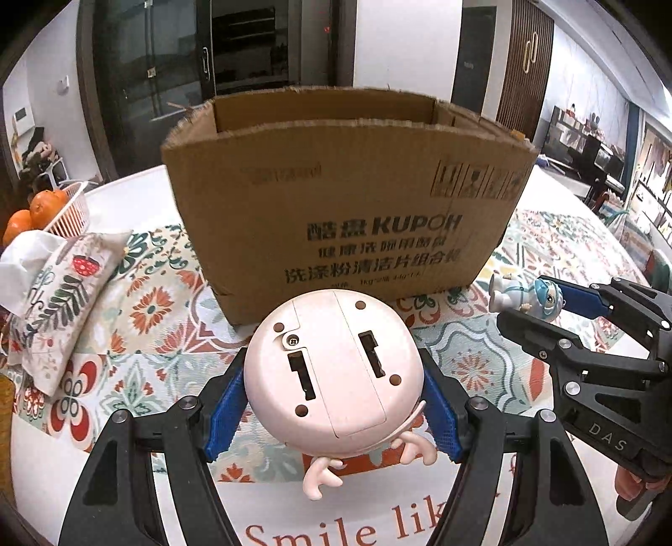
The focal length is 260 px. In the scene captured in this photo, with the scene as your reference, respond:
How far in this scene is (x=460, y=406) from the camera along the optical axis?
0.228 ft

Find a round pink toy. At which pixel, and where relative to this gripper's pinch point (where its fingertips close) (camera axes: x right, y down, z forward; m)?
(332,374), offset (0.000, -0.006, -0.050)

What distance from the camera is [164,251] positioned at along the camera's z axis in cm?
26.0

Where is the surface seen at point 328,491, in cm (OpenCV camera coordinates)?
(-0.3, 12.7, 12.2)

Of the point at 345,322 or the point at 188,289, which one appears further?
the point at 188,289

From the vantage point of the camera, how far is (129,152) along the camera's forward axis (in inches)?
42.39

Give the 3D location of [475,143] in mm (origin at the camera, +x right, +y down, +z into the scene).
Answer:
(79, -79, 111)

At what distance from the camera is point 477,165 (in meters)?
0.123

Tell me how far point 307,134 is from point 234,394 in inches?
4.25

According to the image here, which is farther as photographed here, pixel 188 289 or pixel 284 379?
pixel 188 289

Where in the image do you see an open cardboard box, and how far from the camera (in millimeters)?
[348,209], 134 millimeters

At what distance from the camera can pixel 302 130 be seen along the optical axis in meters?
0.096

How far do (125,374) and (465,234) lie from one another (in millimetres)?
298

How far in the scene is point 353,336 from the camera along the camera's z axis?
0.294ft

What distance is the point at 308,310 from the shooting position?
0.316 feet

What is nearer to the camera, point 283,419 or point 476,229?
point 283,419

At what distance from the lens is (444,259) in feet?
0.615

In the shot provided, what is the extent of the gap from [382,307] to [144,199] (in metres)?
0.470

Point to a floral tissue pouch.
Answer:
(63, 301)
